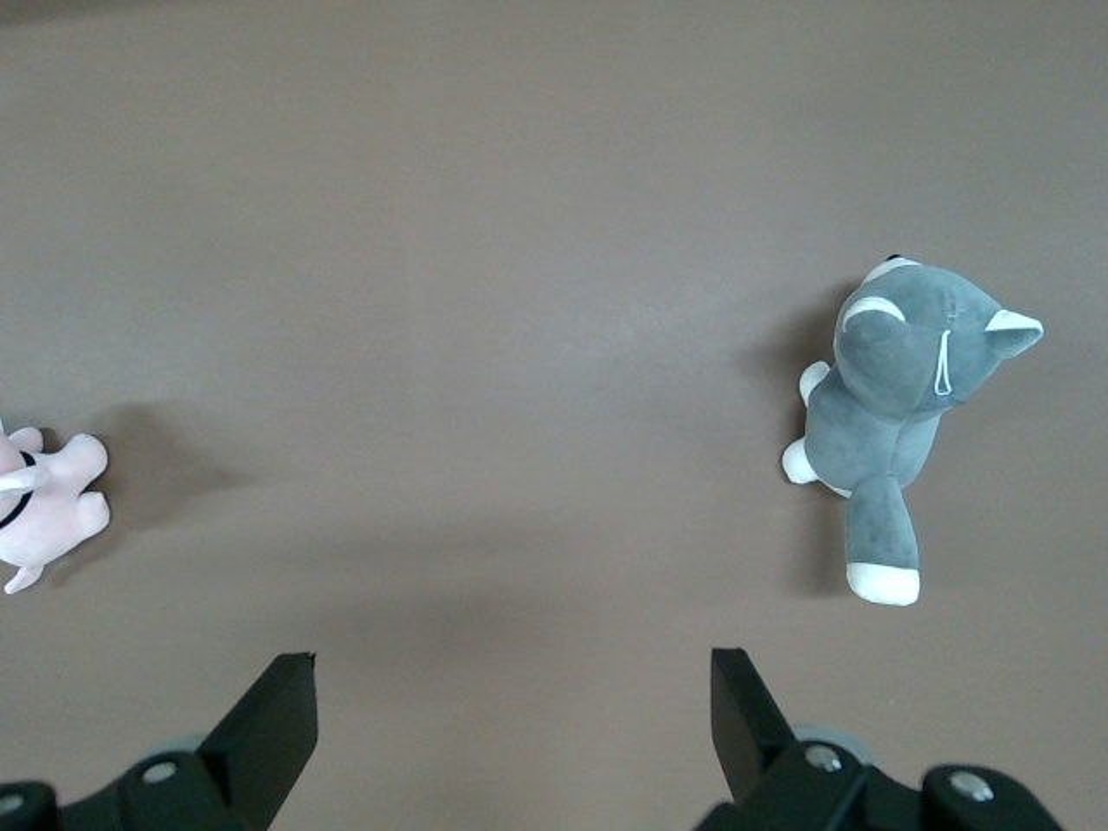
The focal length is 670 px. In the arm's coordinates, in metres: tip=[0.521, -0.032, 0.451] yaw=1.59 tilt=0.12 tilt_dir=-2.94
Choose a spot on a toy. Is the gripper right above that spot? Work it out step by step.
Toy: at (921, 336)
Where the gripper would land: (553, 485)
Offset right in the picture ≈ 0.264 m
Offset up in the picture ≈ 0.116 m
Picture right, in the arm's axes = (cos(yaw), sin(yaw)) = (cos(1.59), sin(1.59)) = (-0.019, 1.000)
Picture up, in the arm's axes = (-sin(yaw), cos(yaw)) = (-1.000, -0.019)
Move = offset right × picture right + offset up × picture up = 0.264 × (-0.019, 1.000) + 0.116 × (-1.000, -0.019) = (-0.121, 0.262) m
Target = tip + move = (0.521, -0.032) + (-0.121, 0.262) = (0.400, 0.230) m
Length of the move = √((-0.121)² + 0.262²) = 0.289 m
Lined up (within 0.02 m)? 0.289 ≥ 0.02, so no
